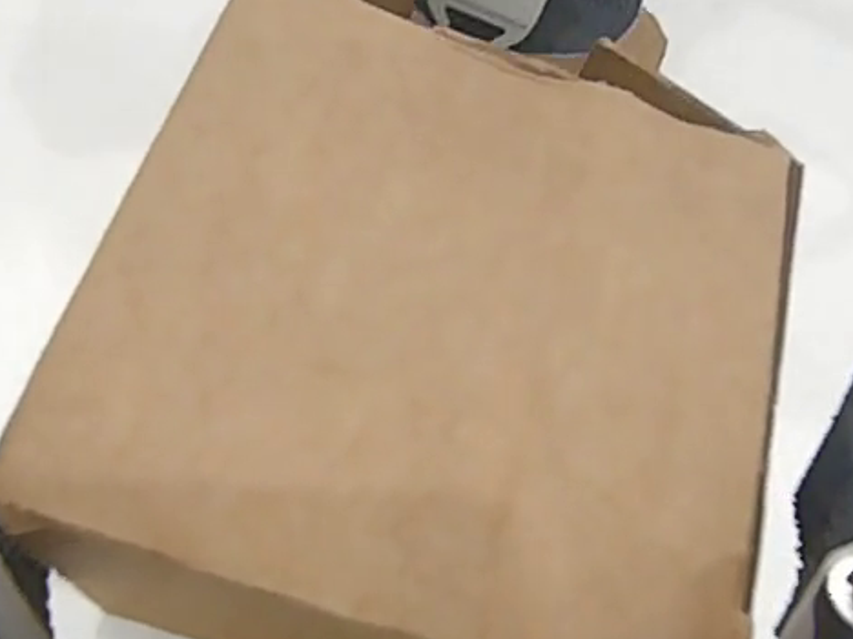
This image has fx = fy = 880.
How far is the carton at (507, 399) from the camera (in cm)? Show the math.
Actual span: about 7.9 cm
Edge pixels: (99, 247), (759, 494)
Span in the image = sqrt((759 - 99)^2 + (494 - 247)^2) = 705 px
Depth = focal length * actual span / span in the image = 880 * 7.9 / 705 = 9.9 cm
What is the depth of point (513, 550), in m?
0.088
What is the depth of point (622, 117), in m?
0.116
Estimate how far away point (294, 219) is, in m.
0.102
